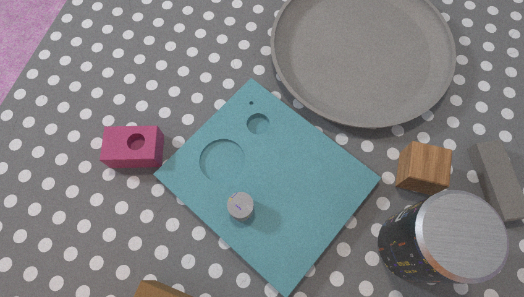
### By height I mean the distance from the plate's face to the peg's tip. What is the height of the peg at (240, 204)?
around 0.021 meters

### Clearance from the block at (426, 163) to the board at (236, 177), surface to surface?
around 0.020 meters

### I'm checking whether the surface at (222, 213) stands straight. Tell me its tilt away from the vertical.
around 90 degrees

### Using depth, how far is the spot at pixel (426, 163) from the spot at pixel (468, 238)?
around 0.108 meters

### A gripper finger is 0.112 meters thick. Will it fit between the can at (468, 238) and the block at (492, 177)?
no

